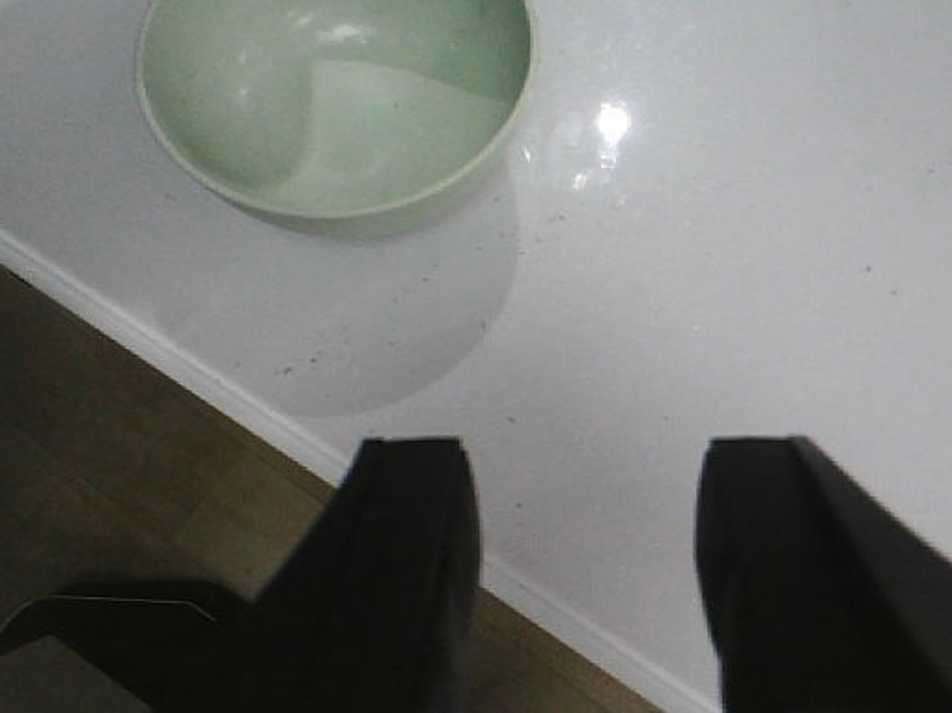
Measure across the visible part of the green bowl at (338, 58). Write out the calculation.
Physical span ≈ 12.7 cm
Opposite edges: (149, 14), (520, 99)
Span in the image = √((520 − 149)² + (99 − 14)²) = 381 px
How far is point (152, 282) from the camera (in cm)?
33.3
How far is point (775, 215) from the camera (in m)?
0.356
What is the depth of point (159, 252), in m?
0.338
